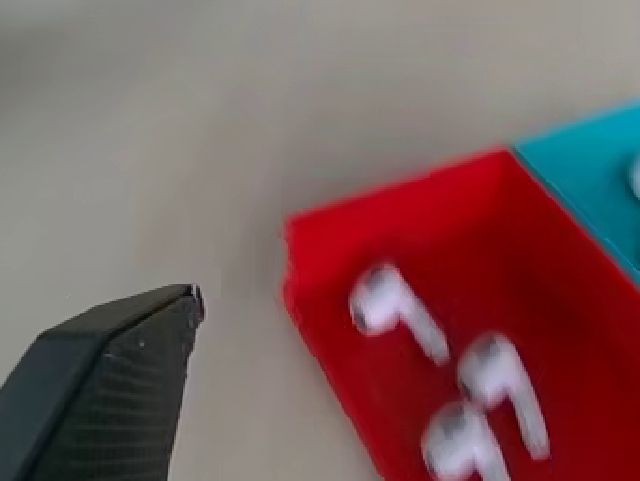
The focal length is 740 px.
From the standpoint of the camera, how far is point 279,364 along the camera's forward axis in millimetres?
210

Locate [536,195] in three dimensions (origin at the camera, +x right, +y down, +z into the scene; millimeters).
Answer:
(65, -14, 217)

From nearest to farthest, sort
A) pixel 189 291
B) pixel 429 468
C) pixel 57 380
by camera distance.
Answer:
pixel 57 380, pixel 189 291, pixel 429 468

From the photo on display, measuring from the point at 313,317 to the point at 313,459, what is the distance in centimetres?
4.5

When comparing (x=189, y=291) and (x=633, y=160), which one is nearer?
(x=189, y=291)

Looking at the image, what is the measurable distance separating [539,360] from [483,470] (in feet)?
0.140

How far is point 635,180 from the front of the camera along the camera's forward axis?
0.809ft

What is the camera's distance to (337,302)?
223 mm

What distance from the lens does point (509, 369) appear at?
0.644ft

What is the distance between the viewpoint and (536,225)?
0.221 metres

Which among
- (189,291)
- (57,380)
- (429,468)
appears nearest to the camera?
(57,380)

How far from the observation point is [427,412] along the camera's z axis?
19.9 centimetres

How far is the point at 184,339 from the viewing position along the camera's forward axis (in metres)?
0.102

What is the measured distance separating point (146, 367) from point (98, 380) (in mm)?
13

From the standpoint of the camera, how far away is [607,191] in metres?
0.250

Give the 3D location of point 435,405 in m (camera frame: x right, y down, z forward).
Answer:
(0.032, 0.045, 0.200)

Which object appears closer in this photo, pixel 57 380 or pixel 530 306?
pixel 57 380

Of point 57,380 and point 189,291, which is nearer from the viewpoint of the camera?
point 57,380

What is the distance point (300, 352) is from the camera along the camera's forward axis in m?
0.213

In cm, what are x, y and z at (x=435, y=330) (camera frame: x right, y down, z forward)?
(3.3, 2.6, 21.1)

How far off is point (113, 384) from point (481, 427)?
0.131 metres

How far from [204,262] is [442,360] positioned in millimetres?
80

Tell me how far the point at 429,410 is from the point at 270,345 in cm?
4.9
